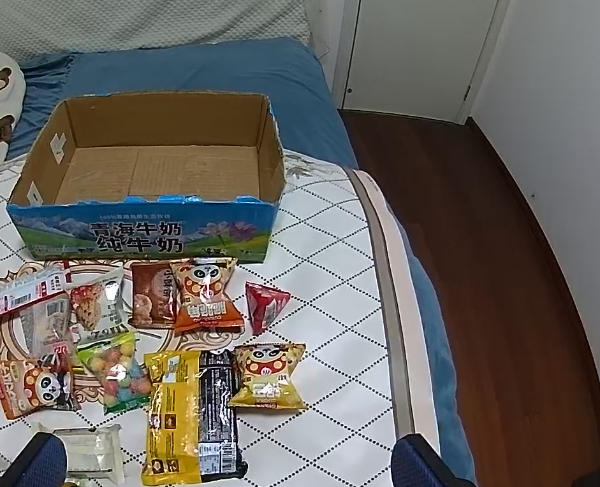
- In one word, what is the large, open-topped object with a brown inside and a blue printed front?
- Box
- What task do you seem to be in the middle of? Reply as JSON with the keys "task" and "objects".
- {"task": "packing snacks into a container", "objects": ["snack packets", "open cardboard container"]}
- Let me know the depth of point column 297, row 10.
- 1565 mm
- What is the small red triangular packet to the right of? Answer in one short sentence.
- It is to the right of an orange snack packet with a cartoon panda on it.
